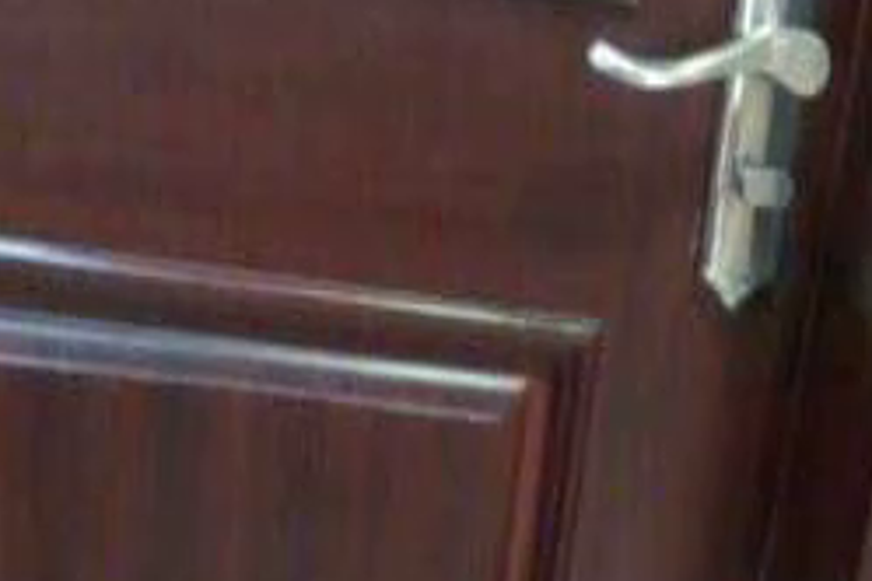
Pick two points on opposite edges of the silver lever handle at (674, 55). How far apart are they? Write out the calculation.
True size ≈ 11.8 cm
Edges: (590, 52), (827, 62)
Apparent size = √((827 − 590)² + (62 − 52)²) = 237 px
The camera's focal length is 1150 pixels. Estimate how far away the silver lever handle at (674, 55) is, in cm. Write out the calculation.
Depth = focal length × true size / apparent size = 1150 × 11.8 / 237 = 57.3 cm
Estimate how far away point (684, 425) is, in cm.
65.0
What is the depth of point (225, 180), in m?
0.581
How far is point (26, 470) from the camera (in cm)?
59.9
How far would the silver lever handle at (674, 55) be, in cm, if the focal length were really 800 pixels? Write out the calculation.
Depth = focal length × true size / apparent size = 800 × 11.8 / 237 = 39.8 cm
